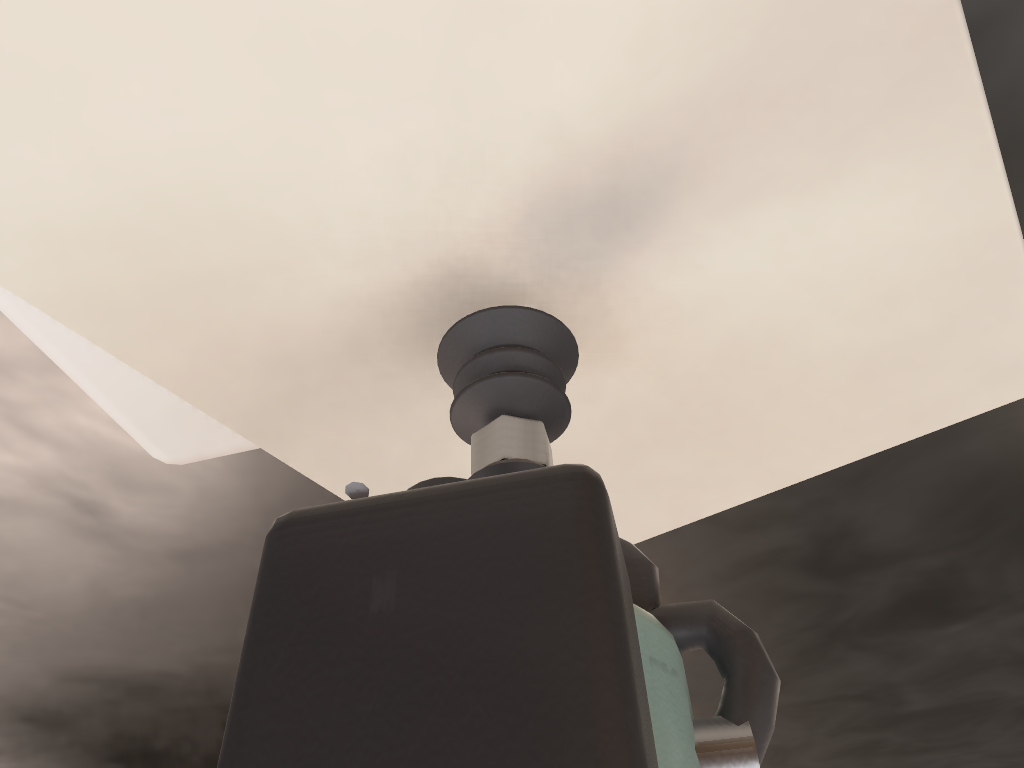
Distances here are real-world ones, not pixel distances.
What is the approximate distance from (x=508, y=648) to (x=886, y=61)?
0.357 feet

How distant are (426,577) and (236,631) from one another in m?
0.344

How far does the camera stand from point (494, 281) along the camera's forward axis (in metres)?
0.147

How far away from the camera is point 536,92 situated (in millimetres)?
119

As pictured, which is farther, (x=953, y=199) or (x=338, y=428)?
(x=338, y=428)

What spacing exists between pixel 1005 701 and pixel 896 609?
0.568 ft

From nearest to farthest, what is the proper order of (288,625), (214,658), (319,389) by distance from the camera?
(288,625)
(319,389)
(214,658)

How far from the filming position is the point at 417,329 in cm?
15.5

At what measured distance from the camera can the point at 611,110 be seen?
122 mm

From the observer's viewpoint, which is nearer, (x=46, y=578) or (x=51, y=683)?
(x=46, y=578)

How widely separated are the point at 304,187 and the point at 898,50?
0.096 metres

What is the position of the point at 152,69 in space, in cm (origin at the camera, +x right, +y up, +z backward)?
(-5.4, 4.7, -11.5)

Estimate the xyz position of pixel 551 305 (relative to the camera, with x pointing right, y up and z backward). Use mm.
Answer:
(8, 16, -152)

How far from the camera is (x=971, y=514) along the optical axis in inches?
12.27

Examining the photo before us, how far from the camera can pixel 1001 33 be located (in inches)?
6.61

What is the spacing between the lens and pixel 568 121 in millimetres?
123

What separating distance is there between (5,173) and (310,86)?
54 millimetres

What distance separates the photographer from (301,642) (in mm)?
61

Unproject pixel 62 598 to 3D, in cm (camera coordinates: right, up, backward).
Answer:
(-19.7, -9.4, -33.7)

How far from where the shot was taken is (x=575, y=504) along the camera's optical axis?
6.4 centimetres

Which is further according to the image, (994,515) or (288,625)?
(994,515)

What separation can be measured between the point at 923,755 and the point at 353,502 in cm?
61.7

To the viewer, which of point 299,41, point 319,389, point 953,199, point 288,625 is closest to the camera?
point 288,625
